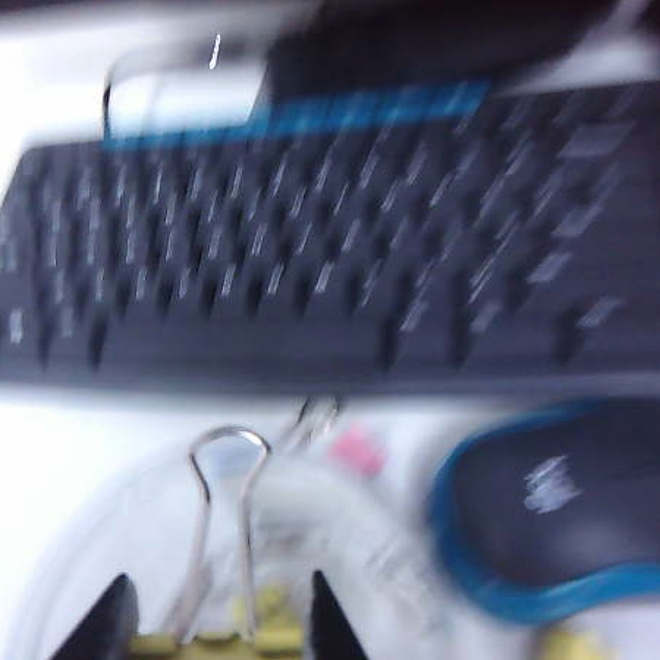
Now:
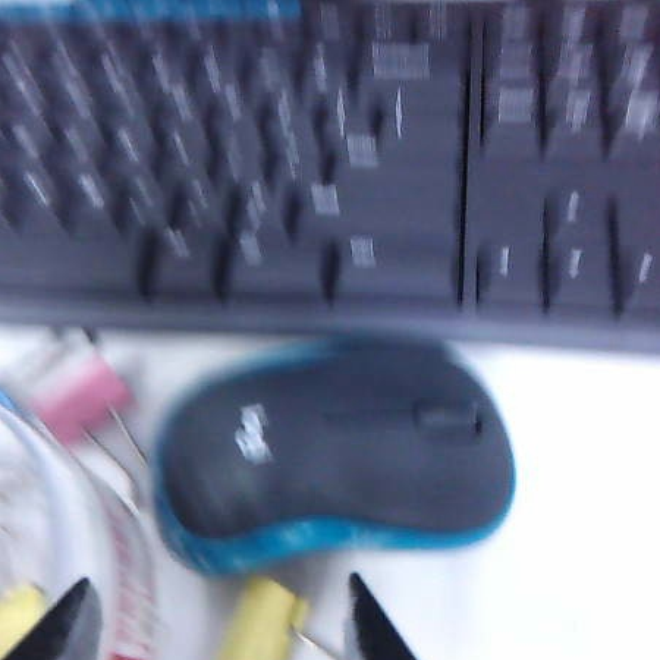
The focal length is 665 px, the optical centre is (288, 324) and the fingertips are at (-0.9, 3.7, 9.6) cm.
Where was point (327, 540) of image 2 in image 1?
[641, 588]
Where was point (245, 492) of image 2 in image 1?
[563, 541]
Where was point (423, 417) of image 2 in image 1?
out of view
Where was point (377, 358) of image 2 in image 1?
[639, 412]
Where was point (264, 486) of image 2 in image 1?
[579, 535]
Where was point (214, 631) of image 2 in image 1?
out of view
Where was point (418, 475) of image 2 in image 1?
out of view
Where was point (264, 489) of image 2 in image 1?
[580, 538]
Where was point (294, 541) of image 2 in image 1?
[613, 589]
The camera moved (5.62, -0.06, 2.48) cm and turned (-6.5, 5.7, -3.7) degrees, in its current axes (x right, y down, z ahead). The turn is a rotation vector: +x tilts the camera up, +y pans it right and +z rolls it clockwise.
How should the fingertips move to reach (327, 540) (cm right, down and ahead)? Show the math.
Same point in image 1: (641, 588)
Lens distortion: small
With the camera's turn undone = (641, 588) rotated by (6.5, -5.7, 3.7) degrees = (535, 513)
Disparity in x = 535 − 327 = 208 px
Pixels from centre = 535 − 288 = 247 px
Depth = (focal length × move right − pixels from centre × move ahead) / disparity = (665 × 5.62 − 247 × 2.48) / 208 = (3737.3 − 612.56) / 208 = 3124.74 / 208 = 15.0 cm
Right of the camera = (x − centre x) × depth / focal length = (327 − 288) × 15.0 / 665 = 0.9 cm
Down from the camera = (y − centre y) × depth / focal length = (540 − 324) × 15.0 / 665 = 4.9 cm
Offset = (right, down, depth) − fingertips = (0.9, 4.9, 15.0) − (-0.9, 3.7, 9.6) = (1.8, 1.2, 5.4) cm
If I closed now, would that point be between the fingertips? no
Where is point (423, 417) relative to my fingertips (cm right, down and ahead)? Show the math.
Same point in image 1: out of view, so can't triangulate
Depth by eye ≈ 16.7 cm
Right of the camera = (x − centre x) × depth / focal length = (423 − 288) × 16.7 / 665 = 3.4 cm
Down from the camera = (y − centre y) × depth / focal length = (417 − 324) × 16.7 / 665 = 2.3 cm
Offset = (right, down, depth) − fingertips = (3.4, 2.3, 16.7) − (-0.9, 3.7, 9.6) = (4.3, -1.4, 7.1) cm
If I closed now, would that point be between the fingertips? no
